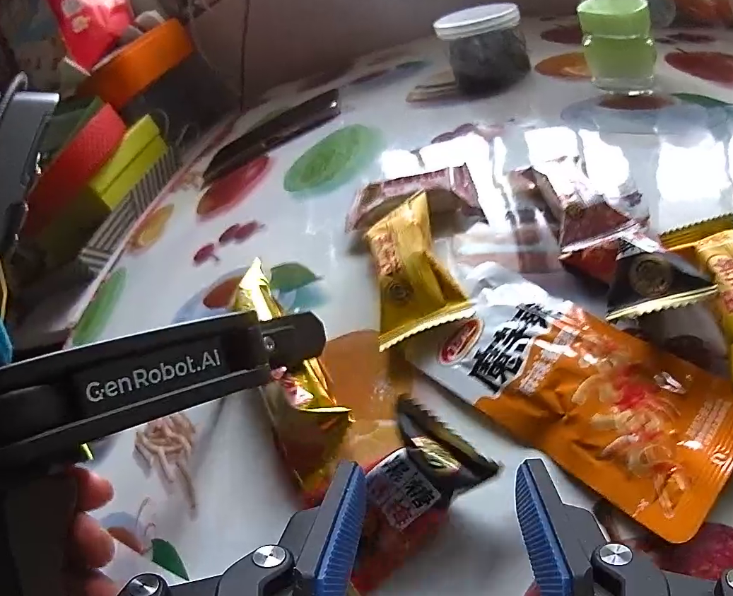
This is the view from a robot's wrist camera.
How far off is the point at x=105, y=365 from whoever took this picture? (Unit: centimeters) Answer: 7.9 cm
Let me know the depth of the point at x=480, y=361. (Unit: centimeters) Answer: 14.7 cm
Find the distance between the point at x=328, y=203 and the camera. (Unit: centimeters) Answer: 28.0 cm
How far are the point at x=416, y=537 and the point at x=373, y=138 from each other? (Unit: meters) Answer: 0.285 m
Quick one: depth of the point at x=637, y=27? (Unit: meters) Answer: 0.207 m
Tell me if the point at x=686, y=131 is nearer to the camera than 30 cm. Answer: yes
